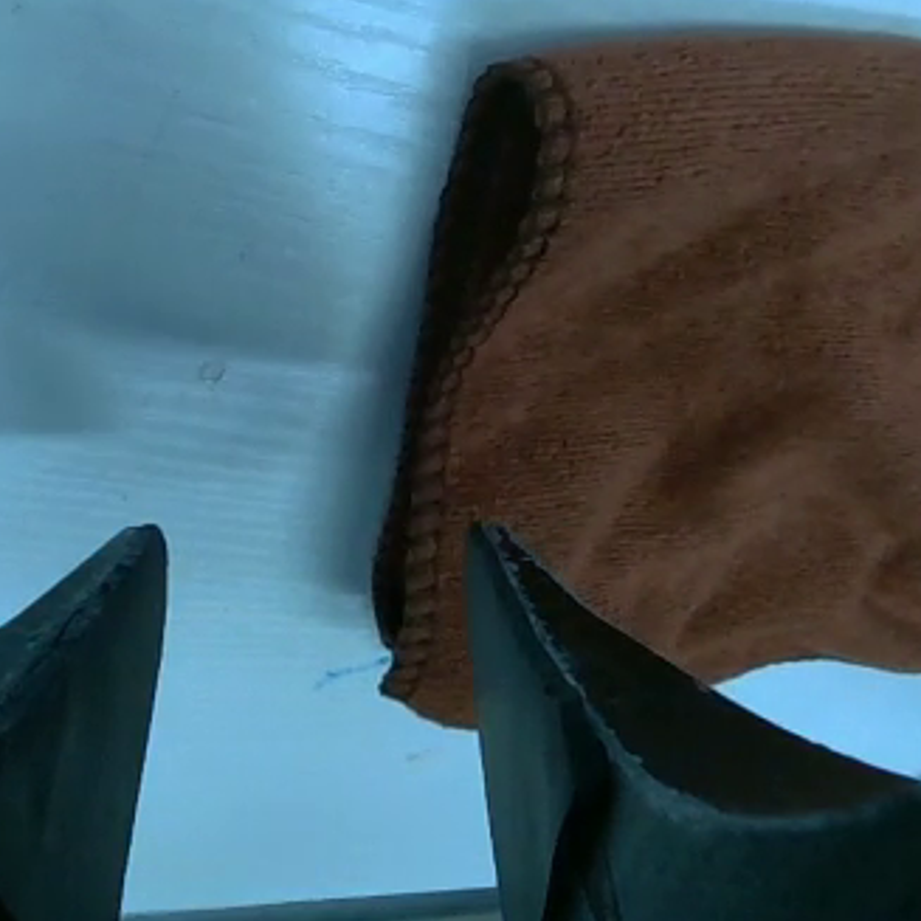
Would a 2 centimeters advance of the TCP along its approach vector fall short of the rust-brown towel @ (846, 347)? Yes
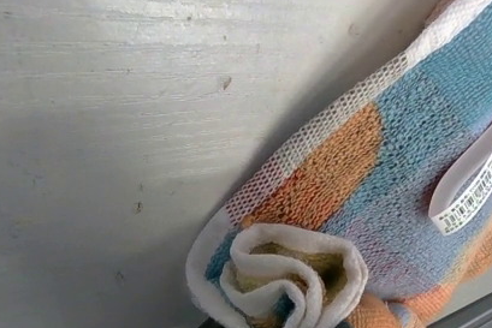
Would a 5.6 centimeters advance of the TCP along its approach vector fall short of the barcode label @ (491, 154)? No
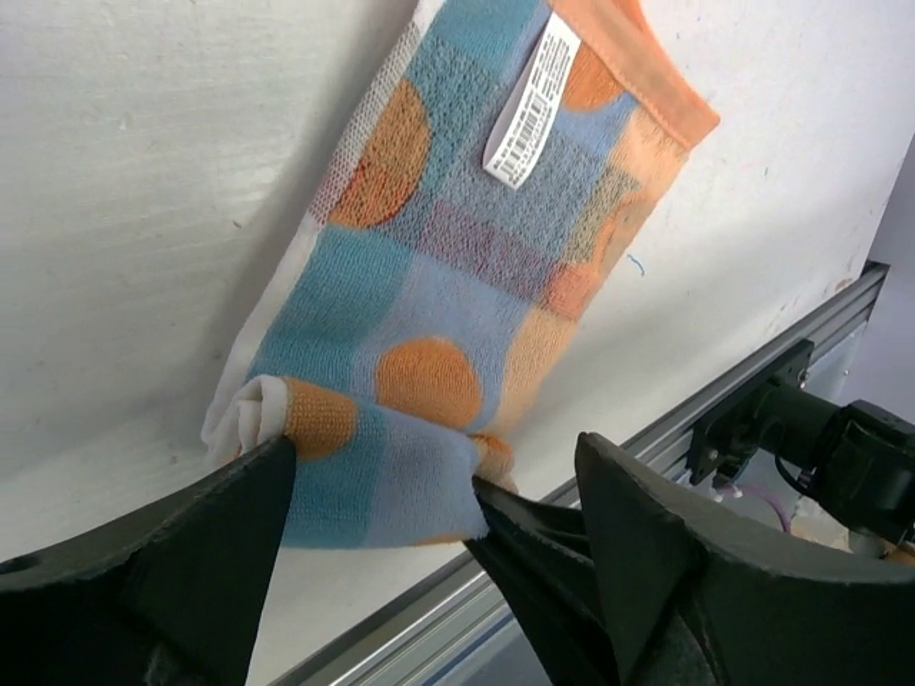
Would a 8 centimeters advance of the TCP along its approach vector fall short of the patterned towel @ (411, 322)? No
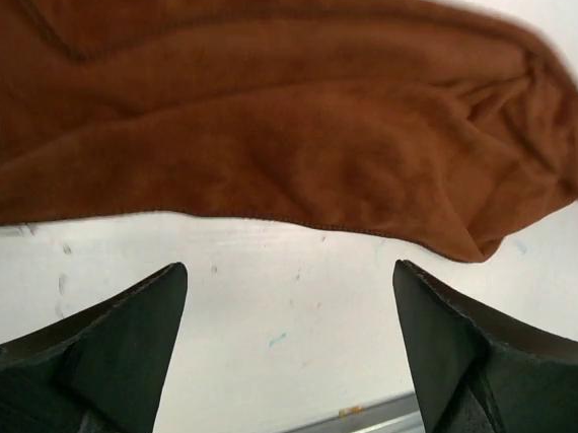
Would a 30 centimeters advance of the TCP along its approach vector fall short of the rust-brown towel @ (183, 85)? No
